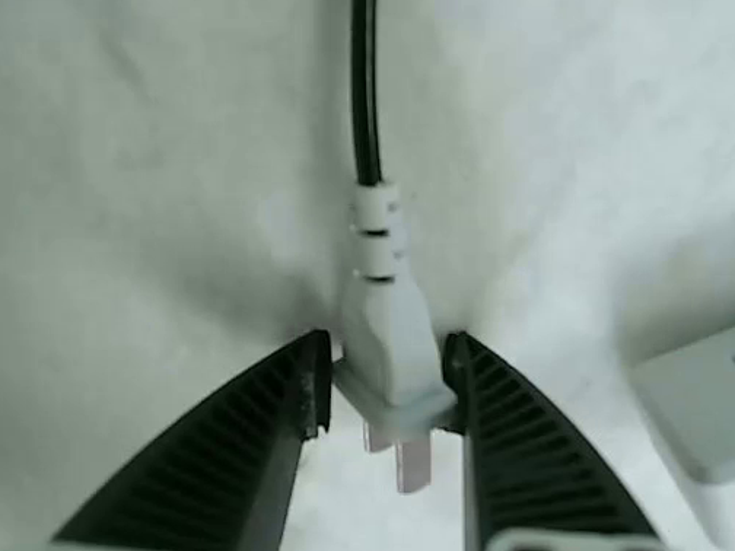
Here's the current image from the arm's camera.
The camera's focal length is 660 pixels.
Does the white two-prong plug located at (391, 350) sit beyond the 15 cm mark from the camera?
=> No.
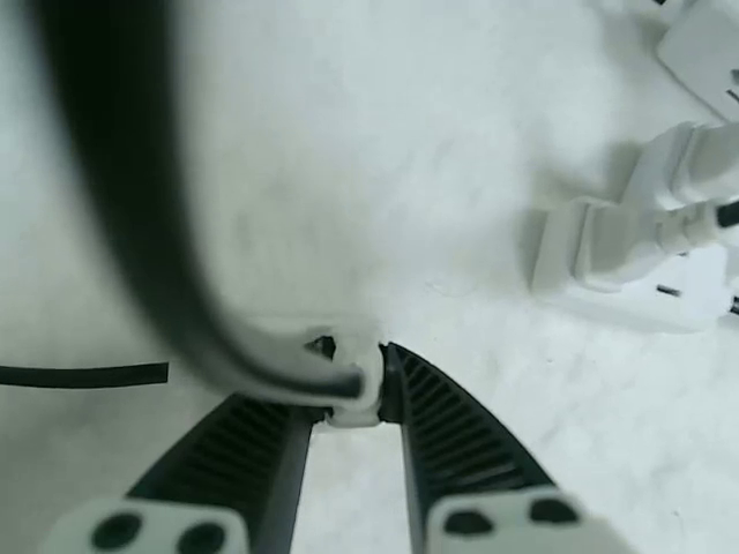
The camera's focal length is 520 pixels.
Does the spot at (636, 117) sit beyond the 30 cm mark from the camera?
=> No.
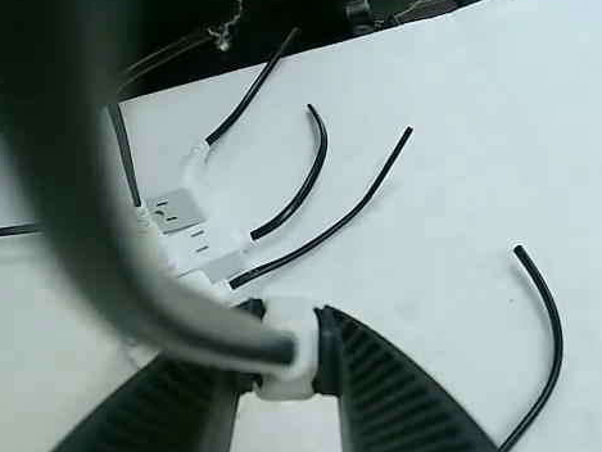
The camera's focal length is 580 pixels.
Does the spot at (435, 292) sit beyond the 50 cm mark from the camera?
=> No.
